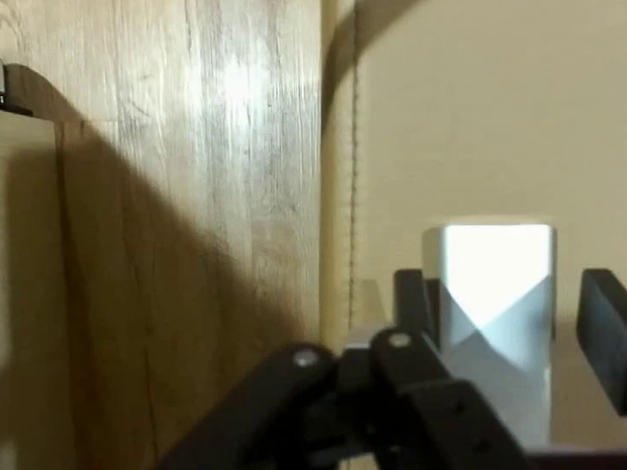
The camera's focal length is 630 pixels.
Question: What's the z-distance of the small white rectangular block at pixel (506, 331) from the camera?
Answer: 16.3 cm.

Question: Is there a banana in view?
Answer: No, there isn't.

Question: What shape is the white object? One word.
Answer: Rectangular

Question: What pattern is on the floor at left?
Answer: It has a wood-grain pattern with plank lines.

